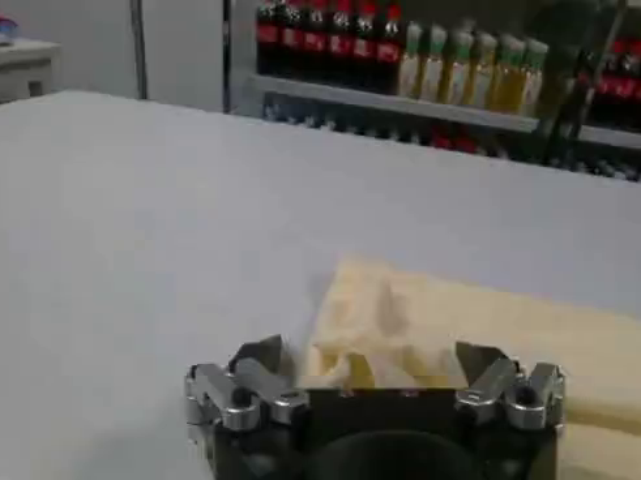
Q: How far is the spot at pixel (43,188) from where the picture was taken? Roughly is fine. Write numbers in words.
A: Thirty-seven centimetres.
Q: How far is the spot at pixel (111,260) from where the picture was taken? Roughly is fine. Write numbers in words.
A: Twenty-nine centimetres.
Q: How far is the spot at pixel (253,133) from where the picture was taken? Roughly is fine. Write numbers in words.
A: Fifty-six centimetres.
